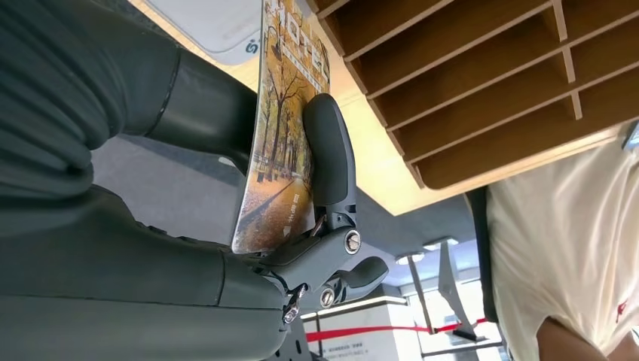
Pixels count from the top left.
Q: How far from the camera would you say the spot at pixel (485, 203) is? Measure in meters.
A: Its depth is about 0.673m.
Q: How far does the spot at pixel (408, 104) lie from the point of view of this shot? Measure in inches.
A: Somewhere near 7.5in.
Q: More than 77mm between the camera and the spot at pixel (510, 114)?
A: Yes
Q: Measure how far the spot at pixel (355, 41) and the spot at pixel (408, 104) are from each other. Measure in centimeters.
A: It's about 5.2cm.
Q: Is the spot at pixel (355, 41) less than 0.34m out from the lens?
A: Yes
